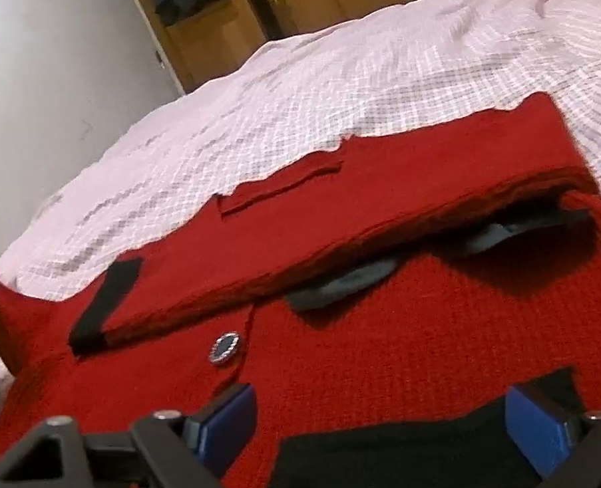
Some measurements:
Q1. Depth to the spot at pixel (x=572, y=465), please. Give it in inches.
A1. The spot at pixel (x=572, y=465) sits about 2.6 in away.

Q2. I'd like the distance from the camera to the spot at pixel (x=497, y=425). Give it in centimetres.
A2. Roughly 14.7 cm.

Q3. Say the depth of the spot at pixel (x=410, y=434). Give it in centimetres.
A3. 16.0 cm.

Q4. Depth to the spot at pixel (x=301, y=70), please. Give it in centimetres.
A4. Its depth is about 95.6 cm.

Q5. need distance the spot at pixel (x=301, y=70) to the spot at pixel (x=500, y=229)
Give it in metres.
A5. Just about 0.802 m.

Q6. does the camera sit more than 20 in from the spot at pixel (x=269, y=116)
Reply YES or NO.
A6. YES

